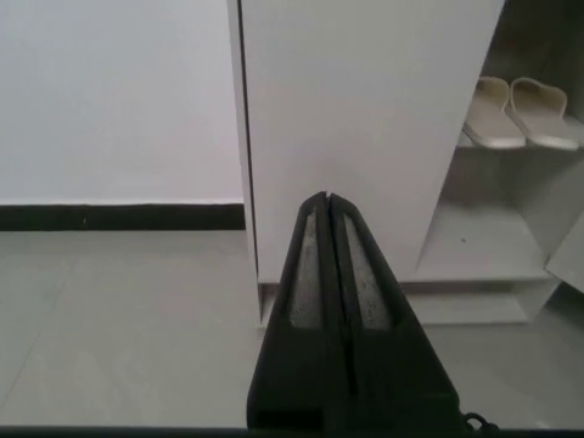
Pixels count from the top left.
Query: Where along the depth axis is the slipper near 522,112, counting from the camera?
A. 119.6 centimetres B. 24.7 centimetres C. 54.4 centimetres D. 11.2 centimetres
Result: C.
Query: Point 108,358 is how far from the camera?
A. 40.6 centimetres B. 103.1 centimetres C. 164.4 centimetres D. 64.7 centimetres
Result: D.
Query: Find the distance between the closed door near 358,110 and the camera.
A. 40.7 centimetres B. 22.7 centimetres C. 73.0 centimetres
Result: A.
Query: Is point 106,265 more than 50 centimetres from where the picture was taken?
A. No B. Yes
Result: B.
